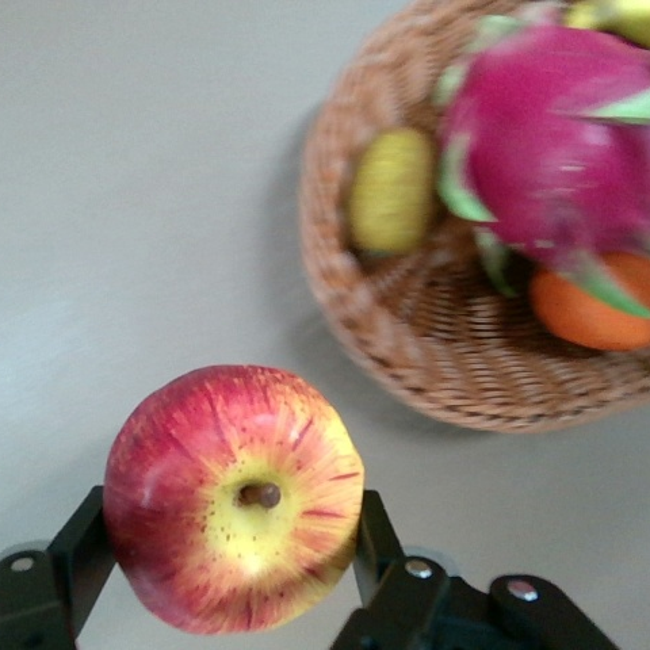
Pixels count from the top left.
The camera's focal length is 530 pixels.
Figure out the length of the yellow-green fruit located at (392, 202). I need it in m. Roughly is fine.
I'd guess 0.06 metres.
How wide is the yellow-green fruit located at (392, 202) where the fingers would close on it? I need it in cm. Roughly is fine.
About 4 centimetres, judging by the image.
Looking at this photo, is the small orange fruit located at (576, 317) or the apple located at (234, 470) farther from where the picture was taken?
My answer is the small orange fruit.
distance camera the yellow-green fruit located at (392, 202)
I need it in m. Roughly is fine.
Approximately 0.27 metres.
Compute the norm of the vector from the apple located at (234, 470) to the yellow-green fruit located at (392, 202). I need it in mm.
Estimated: 188 millimetres.
